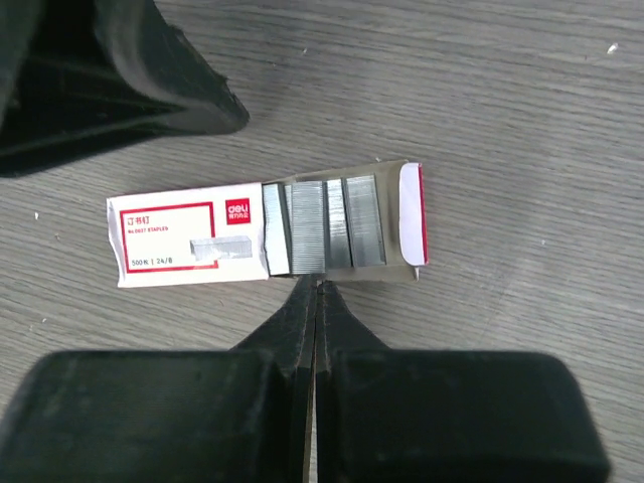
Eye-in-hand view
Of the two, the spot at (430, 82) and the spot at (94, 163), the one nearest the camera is the spot at (430, 82).
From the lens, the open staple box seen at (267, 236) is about 6.1 inches away.
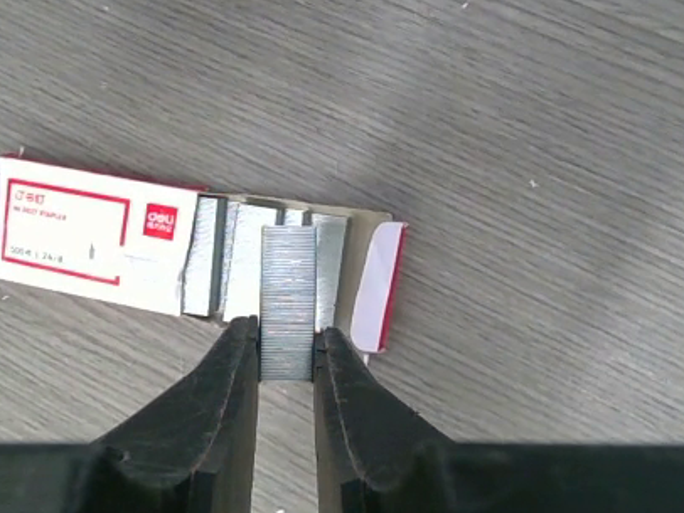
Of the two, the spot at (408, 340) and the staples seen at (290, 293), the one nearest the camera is the staples seen at (290, 293).
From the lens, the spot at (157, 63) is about 7.9 inches away.
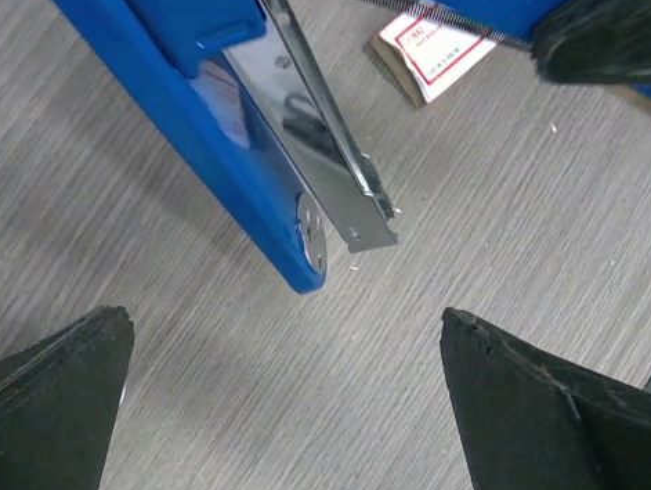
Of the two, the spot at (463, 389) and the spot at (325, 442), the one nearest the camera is the spot at (463, 389).
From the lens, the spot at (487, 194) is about 10.7 inches away.
